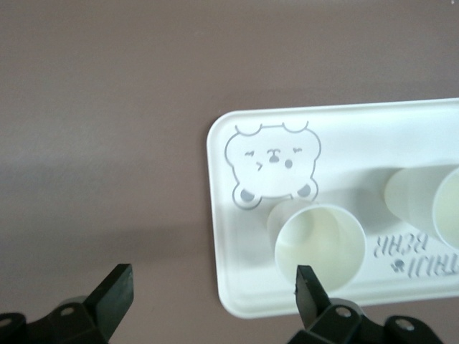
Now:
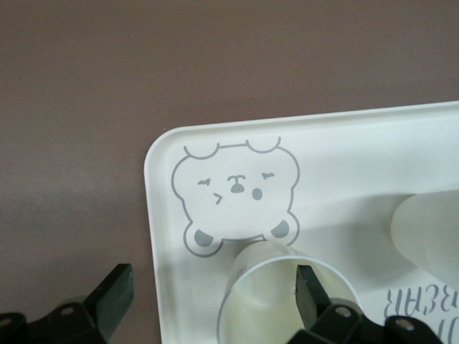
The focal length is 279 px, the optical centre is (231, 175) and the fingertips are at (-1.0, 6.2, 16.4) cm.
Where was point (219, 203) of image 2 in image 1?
[260, 170]
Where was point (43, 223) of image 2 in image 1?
[124, 181]
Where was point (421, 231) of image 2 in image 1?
[406, 195]
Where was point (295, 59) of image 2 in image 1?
[324, 60]
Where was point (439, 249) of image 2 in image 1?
[418, 206]
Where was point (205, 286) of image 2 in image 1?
[247, 231]
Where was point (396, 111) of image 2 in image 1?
[396, 105]
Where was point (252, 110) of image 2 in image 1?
[288, 99]
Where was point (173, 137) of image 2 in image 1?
[228, 119]
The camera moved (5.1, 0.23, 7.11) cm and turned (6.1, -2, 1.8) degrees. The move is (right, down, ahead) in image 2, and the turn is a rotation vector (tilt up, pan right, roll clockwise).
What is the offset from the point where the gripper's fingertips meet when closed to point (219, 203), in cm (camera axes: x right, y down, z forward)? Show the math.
Match in image 1: (260, 170)
Lens distortion: small
Without the rotation = (260, 170) rotated by (-6.1, 2, -1.8) degrees = (270, 199)
Disparity in x = 270 − 219 = 51 px
Pixels from centre = 270 − 231 = 39 px
Depth = (focal length × move right − pixels from centre × move ahead) / disparity = (279 × 5.1 − 39 × 7.11) / 51 = (1422.9 − 277.29) / 51 = 1145.61 / 51 = 22.5 cm
Right of the camera = (x − centre x) × depth / focal length = (219 − 231) × 22.5 / 279 = -1.0 cm
Down from the camera = (y − centre y) × depth / focal length = (203 − 175) × 22.5 / 279 = 2.3 cm
Offset = (right, down, depth) − fingertips = (-1.0, 2.3, 22.5) − (-1.0, 6.2, 16.4) = (0.0, -3.9, 6.1) cm
Would the fingertips close on that exact spot? no
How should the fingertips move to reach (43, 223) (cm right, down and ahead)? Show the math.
Match in image 1: (124, 181)
Lens distortion: small
Without the rotation = (124, 181) rotated by (-6.1, 2, -1.8) degrees = (135, 214)
Disparity in x = 135 − 43 = 92 px
Pixels from centre = 135 − 231 = -96 px
Depth = (focal length × move right − pixels from centre × move ahead) / disparity = (279 × 5.1 − (-96) × 7.11) / 92 = (1422.9 − (-682.56)) / 92 = 2105.46 / 92 = 22.9 cm
Right of the camera ≈ -15.7 cm
Down from the camera ≈ 4.0 cm
Offset = (right, down, depth) − fingertips = (-15.7, 4.0, 22.9) − (-1.0, 6.2, 16.4) = (-14.7, -2.2, 6.5) cm
Would the fingertips close on that exact spot? no
